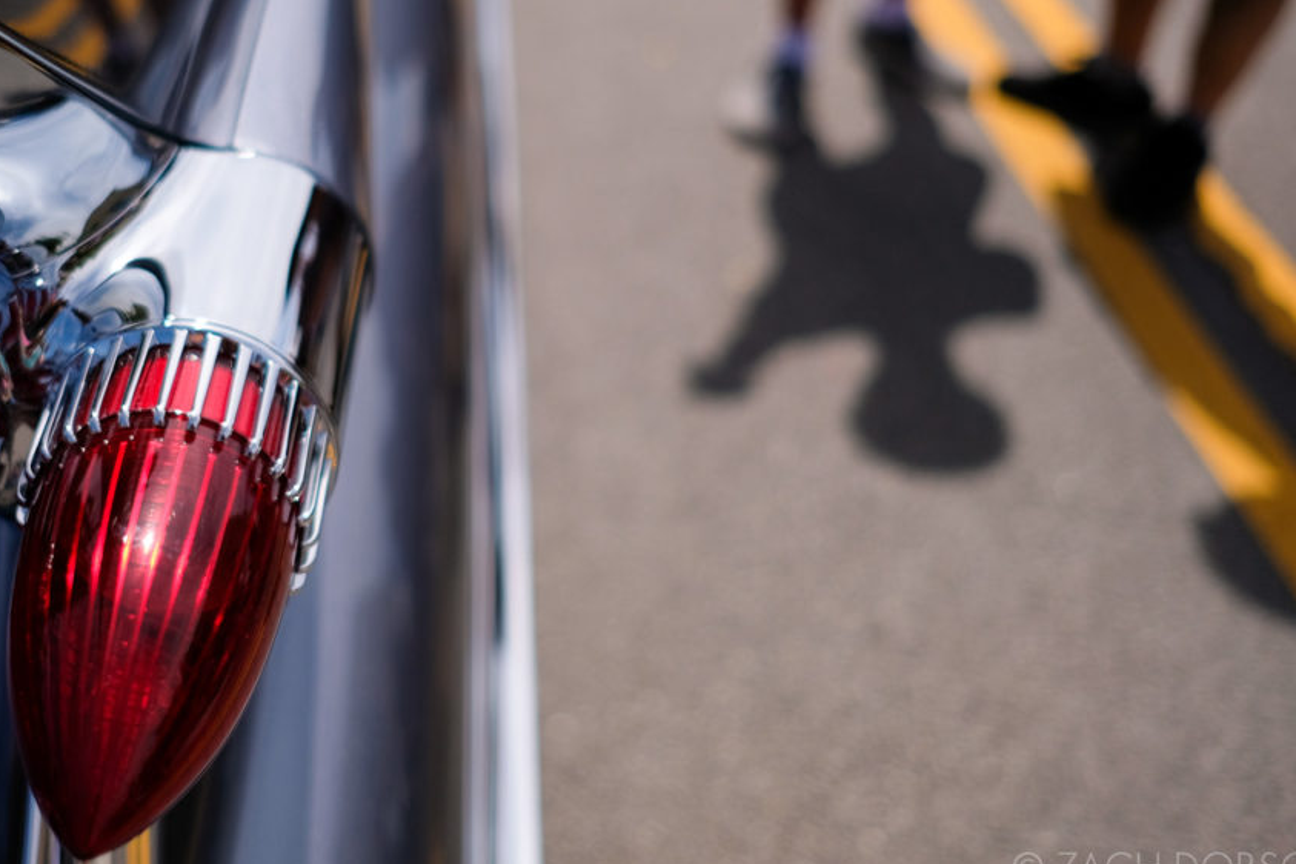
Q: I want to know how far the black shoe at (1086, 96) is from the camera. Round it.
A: 275 centimeters.
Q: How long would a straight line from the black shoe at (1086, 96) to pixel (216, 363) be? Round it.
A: 212 centimeters.
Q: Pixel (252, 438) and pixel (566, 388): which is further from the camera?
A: Pixel (566, 388).
